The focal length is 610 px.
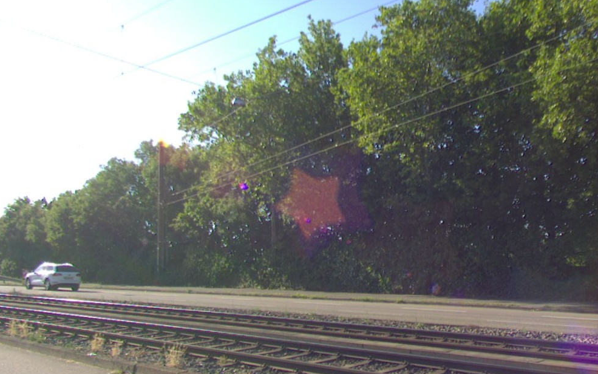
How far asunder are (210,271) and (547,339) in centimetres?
3459

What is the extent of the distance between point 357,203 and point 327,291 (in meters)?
5.64

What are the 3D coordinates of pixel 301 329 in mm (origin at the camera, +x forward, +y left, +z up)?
(12346, -54, -2853)

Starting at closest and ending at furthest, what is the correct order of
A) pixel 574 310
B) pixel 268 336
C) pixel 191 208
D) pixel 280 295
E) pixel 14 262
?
pixel 268 336
pixel 574 310
pixel 280 295
pixel 191 208
pixel 14 262

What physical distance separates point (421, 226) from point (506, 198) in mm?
5308

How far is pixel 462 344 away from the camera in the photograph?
11.0 metres

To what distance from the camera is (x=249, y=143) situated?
35.8 meters

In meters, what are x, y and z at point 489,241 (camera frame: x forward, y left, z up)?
(28.11, -9.14, -2.52)

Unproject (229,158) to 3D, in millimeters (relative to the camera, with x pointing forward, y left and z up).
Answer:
(38234, 4165, 1653)

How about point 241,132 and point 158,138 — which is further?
point 158,138

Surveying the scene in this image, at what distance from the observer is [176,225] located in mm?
46248

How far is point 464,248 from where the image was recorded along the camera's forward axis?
29.4 m

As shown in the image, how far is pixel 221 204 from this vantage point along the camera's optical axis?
4230 centimetres

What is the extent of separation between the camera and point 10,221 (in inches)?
2739

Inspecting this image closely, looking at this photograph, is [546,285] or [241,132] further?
[241,132]

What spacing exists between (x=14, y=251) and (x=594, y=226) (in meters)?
59.0

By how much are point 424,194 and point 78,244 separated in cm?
3400

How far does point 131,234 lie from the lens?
56.7m

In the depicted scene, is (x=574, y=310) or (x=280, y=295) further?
(x=280, y=295)

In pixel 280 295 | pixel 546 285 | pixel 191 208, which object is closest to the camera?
pixel 546 285

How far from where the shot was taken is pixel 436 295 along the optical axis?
2958 centimetres

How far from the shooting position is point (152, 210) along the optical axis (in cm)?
6062

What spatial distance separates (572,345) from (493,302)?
1645 cm
